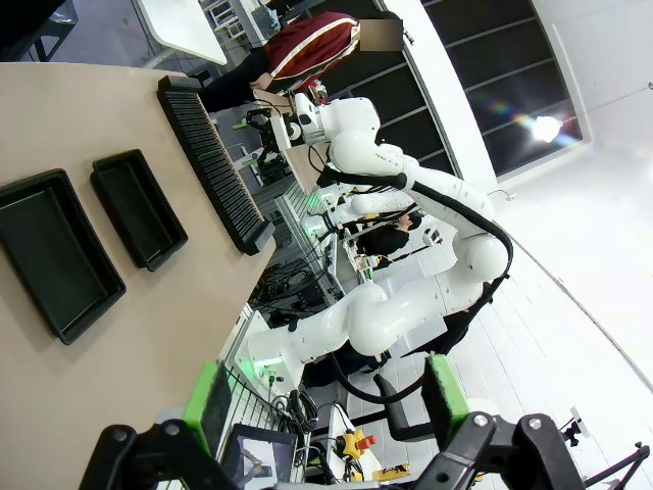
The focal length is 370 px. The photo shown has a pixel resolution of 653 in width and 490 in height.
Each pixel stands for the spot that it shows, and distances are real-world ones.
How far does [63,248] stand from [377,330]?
68.2 centimetres

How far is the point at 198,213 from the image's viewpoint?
2.482 feet

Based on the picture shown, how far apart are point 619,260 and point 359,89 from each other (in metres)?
3.340

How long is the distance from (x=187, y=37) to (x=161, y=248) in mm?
887

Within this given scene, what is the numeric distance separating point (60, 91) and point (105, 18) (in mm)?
2445

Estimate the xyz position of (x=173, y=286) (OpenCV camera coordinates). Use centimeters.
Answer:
(-26.0, 6.3, 58.6)

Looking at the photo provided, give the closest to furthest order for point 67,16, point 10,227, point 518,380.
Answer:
point 10,227, point 67,16, point 518,380

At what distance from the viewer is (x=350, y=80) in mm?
4077

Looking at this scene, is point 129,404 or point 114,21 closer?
point 129,404

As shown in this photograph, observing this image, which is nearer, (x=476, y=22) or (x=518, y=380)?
(x=518, y=380)

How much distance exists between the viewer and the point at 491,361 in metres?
2.308

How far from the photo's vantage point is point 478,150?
4118mm

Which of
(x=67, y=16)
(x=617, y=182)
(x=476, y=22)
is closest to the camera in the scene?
(x=67, y=16)

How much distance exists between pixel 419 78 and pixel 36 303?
4.408m

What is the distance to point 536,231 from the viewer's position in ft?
10.424

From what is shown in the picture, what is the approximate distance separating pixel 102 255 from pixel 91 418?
208 millimetres

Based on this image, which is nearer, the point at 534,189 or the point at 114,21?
the point at 114,21

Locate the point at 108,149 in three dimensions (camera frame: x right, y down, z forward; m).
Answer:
(-0.372, -0.169, 0.534)

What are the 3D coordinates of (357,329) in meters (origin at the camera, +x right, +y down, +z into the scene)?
(0.073, 0.195, 0.882)

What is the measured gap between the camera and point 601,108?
318.9cm

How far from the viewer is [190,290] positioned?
0.626 m

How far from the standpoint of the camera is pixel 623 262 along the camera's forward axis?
7.237ft

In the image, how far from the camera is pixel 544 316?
2.343 m
